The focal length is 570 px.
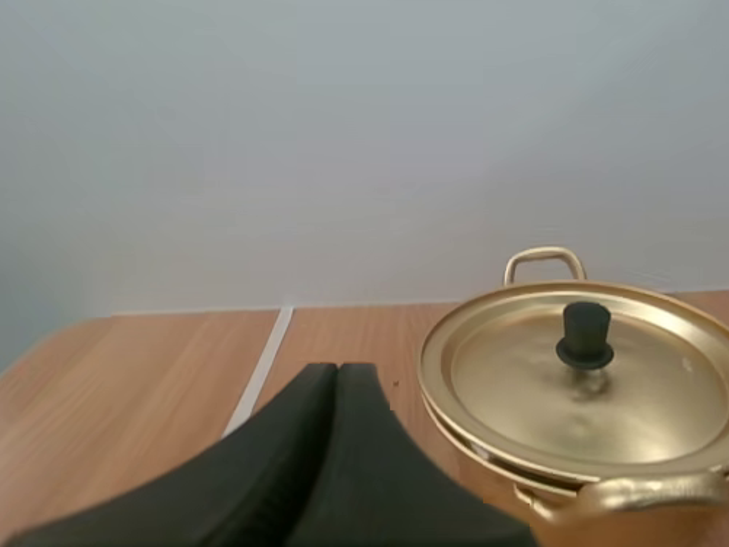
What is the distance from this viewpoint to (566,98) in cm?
41.5

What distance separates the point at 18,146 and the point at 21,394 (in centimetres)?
20.4

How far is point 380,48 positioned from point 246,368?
263 millimetres

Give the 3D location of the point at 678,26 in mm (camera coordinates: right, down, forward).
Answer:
(226, -177, 382)

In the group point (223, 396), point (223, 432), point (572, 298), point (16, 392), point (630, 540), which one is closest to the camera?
point (630, 540)

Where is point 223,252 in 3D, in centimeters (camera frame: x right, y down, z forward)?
(-12.4, -1.9, 51.0)

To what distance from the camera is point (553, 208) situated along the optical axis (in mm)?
457

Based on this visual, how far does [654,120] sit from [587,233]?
104 millimetres

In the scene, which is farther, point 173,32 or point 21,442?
point 173,32

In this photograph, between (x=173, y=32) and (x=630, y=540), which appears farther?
(x=173, y=32)

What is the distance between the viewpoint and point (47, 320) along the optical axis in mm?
567

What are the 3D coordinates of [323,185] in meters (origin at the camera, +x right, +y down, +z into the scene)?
(-0.033, -0.073, 0.470)

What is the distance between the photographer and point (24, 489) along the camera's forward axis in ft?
1.164

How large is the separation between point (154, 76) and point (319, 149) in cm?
13.8

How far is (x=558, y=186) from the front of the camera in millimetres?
448

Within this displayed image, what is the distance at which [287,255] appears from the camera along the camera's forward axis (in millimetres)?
505

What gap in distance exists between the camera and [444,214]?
1.542 ft

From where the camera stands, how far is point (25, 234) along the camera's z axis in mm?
524

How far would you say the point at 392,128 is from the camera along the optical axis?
0.441 meters

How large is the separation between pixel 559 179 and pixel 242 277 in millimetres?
289

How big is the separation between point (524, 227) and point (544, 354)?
0.659 feet

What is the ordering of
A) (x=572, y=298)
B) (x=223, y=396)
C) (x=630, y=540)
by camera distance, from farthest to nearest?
(x=223, y=396), (x=572, y=298), (x=630, y=540)

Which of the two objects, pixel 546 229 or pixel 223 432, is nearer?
pixel 223 432
